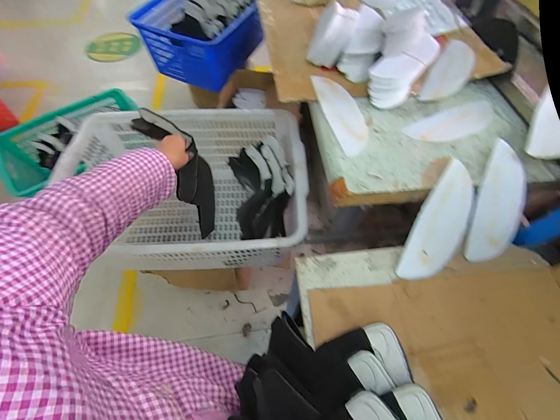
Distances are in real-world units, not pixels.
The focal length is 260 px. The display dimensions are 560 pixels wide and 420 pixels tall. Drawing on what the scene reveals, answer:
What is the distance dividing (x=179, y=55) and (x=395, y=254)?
1.178 metres

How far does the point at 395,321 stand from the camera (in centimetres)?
37.3

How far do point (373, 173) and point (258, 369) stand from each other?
349mm

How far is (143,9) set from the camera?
111.6cm

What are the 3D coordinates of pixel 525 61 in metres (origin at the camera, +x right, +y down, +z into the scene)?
(0.578, -0.350, 0.618)

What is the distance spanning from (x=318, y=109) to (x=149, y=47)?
1.021 m

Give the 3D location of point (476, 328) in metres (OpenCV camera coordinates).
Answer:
(0.279, 0.168, 0.372)

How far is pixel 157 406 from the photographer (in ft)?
0.823

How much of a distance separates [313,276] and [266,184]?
0.332 meters

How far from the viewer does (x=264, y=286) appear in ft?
3.464

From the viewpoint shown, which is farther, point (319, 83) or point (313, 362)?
point (319, 83)

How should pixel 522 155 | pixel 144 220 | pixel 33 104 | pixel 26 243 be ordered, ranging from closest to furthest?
pixel 26 243 → pixel 522 155 → pixel 144 220 → pixel 33 104

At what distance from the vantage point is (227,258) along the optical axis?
25.20 inches

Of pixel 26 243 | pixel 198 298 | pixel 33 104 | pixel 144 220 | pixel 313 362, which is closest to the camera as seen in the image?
pixel 26 243

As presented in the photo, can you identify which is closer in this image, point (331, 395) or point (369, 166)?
point (331, 395)

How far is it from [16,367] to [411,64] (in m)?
0.671

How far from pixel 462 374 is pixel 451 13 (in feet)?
2.684

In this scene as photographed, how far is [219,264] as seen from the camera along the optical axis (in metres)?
0.683

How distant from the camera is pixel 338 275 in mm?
417

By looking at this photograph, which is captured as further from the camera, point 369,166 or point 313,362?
point 369,166

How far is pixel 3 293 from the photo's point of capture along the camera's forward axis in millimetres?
190

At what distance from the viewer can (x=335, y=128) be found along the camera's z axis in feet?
1.596

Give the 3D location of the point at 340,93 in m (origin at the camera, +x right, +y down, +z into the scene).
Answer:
(0.121, -0.231, 0.520)
